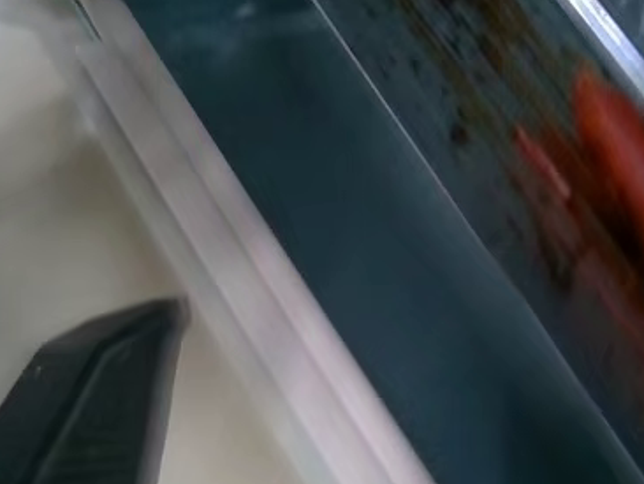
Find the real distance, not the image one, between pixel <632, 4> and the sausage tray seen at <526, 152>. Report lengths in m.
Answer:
0.139 metres
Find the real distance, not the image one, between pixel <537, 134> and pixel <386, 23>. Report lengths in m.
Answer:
0.055 metres
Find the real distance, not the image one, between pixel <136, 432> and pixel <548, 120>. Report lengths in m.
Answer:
0.164 metres
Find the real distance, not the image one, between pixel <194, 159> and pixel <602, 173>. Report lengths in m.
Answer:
0.119 metres
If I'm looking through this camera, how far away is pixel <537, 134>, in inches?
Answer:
7.8 inches
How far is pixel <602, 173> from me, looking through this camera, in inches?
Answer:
8.0 inches
